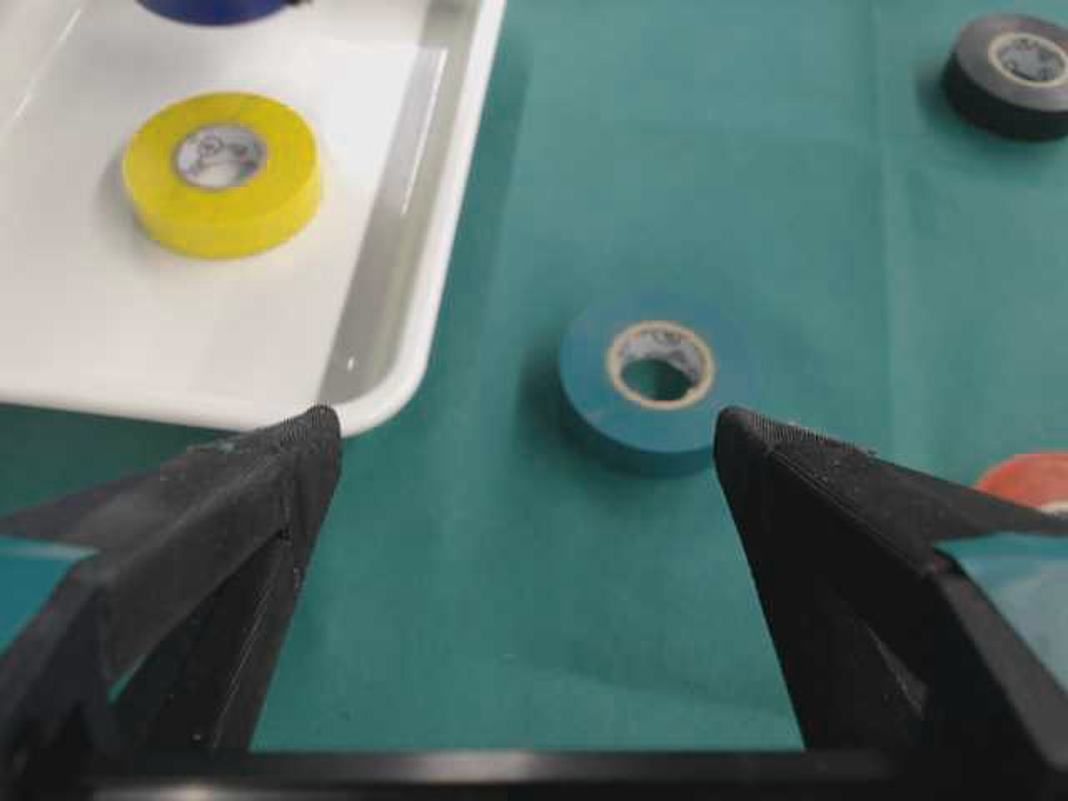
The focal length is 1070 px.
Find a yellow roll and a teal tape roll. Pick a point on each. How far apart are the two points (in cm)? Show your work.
Yellow roll: at (221, 171), depth ~ 42.3 cm
Teal tape roll: at (643, 434), depth ~ 35.9 cm
Offset in the image plane ~ 19.0 cm
Depth offset = 42.3 - 35.9 = 6.4 cm
Total distance = sqrt(offset in the image plane**2 + depth offset**2) = sqrt(19.0**2 + 6.4**2) = 20.0 cm
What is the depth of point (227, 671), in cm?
12.8
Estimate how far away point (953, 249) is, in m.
0.438
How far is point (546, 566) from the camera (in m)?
0.349
